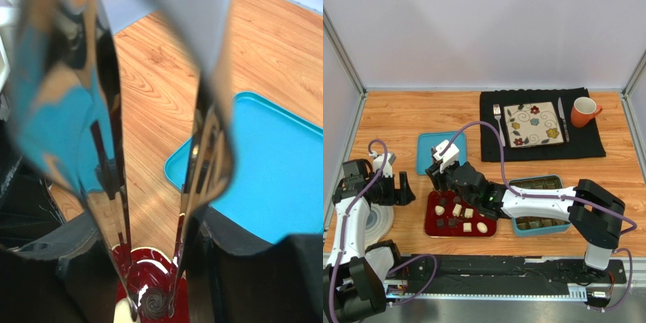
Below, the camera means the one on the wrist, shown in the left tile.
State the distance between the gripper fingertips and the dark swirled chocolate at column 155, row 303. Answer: 18.5 cm
